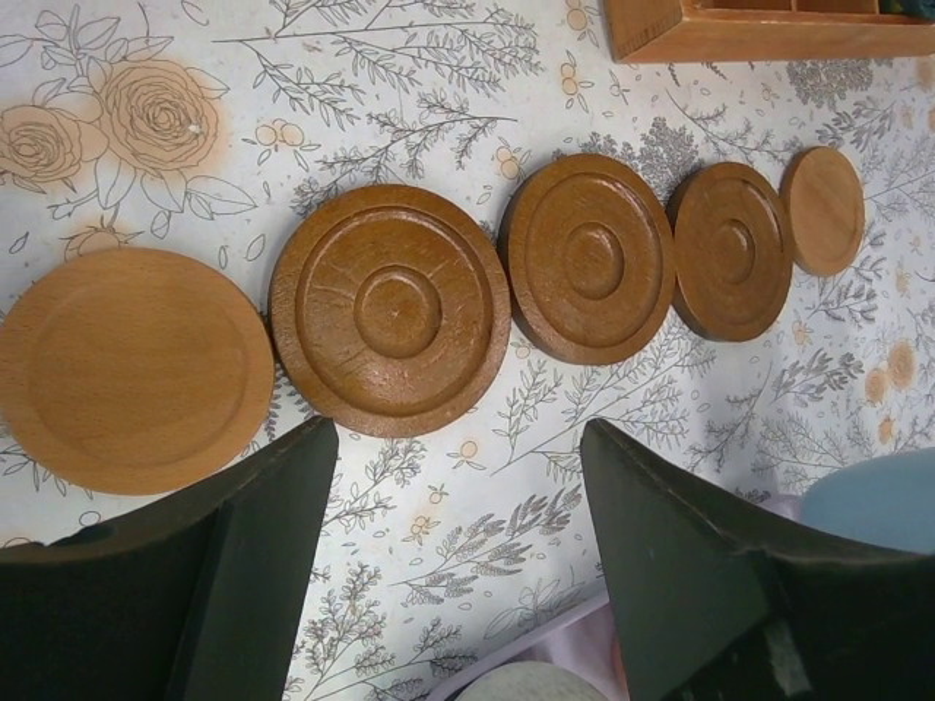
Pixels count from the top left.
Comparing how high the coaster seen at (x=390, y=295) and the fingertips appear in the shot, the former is higher.
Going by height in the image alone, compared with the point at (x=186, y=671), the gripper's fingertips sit higher.
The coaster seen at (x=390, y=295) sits 11.3 cm from the gripper's fingertips.
